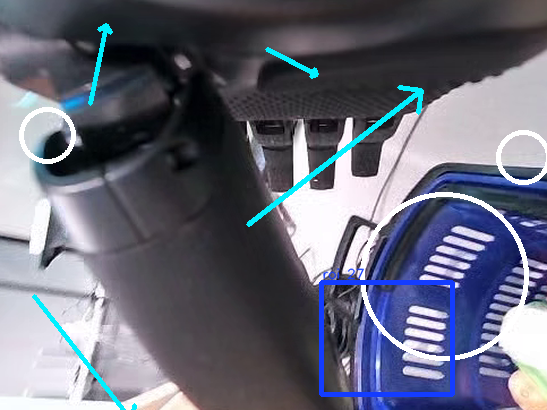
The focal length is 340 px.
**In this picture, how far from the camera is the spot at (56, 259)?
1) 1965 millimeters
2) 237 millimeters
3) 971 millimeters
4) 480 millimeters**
1

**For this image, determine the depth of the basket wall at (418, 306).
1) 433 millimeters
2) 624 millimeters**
1

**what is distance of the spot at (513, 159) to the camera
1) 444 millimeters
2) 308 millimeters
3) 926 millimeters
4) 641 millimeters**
4

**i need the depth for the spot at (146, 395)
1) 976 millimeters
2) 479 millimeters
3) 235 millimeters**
2

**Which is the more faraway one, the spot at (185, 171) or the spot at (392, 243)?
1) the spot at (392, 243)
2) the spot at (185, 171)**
1

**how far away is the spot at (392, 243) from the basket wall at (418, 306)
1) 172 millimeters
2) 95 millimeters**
2

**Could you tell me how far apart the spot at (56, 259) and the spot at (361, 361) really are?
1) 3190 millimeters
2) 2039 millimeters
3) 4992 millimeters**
2

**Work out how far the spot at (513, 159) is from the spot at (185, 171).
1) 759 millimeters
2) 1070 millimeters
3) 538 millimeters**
1

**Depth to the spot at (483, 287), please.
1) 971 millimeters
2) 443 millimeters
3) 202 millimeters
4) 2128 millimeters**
2

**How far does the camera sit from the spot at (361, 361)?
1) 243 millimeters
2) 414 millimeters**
2

